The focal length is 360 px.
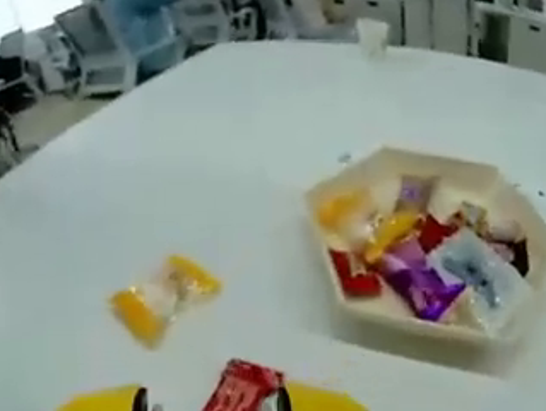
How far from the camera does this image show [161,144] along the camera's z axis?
1.521 feet

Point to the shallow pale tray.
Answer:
[524, 309]

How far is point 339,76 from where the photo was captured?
2.069ft

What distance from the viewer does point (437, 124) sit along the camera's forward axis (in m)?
0.45

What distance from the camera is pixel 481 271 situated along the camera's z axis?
22.5 centimetres

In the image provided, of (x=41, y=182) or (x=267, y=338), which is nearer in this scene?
(x=267, y=338)

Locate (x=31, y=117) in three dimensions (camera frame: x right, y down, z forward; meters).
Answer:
(-2.665, -1.038, 3.336)

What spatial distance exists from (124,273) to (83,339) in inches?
2.75

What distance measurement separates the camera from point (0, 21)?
3254mm

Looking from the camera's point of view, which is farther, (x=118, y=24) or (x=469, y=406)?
(x=118, y=24)

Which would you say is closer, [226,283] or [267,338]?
[267,338]

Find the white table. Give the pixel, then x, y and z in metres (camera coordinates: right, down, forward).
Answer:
[2, 309], at (-0.236, 0.092, 0.246)

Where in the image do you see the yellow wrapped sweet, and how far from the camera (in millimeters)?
(163, 293), 239 millimeters

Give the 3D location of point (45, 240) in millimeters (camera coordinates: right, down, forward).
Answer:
(-234, 36, 321)

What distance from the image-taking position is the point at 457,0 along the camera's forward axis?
5.498 feet

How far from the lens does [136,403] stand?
0.277 ft

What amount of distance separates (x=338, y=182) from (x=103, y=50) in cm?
173.0

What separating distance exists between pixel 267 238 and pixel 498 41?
2742mm

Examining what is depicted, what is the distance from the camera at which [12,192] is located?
1.355ft

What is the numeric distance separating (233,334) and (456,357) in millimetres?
149
